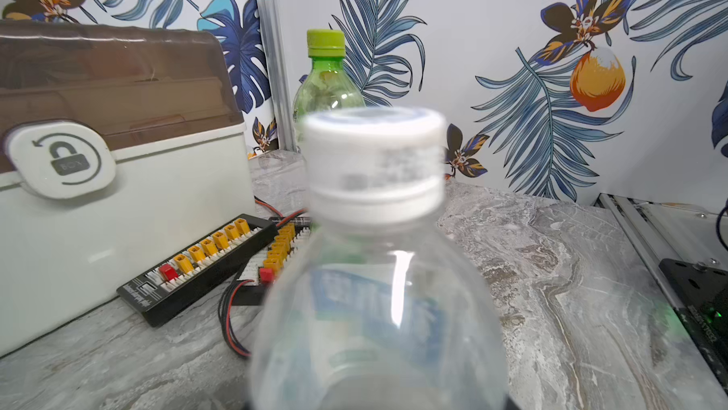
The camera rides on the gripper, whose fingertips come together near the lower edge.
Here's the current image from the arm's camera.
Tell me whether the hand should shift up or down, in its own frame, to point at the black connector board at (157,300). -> Down.
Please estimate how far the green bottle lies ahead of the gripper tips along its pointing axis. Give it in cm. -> ~18.1 centimetres.
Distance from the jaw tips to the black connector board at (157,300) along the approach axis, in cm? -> ~12.5 centimetres.
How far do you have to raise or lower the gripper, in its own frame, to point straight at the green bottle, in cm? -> Up by 8.1 centimetres.
